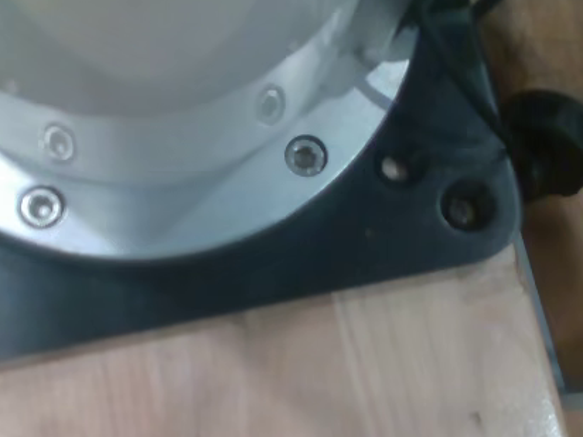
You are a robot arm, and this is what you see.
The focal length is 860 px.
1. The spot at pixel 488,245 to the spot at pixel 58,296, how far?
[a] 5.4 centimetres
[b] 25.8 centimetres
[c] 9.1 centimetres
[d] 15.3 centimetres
[c]
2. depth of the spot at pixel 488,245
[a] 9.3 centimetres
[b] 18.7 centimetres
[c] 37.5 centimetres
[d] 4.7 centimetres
[b]
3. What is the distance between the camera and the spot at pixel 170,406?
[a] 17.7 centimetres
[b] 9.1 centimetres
[a]
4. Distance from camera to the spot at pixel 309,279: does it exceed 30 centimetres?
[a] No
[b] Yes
[a]
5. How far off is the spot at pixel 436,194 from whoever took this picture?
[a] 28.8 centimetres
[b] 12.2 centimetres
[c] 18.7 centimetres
[c]
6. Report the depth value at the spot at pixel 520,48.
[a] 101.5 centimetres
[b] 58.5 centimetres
[a]
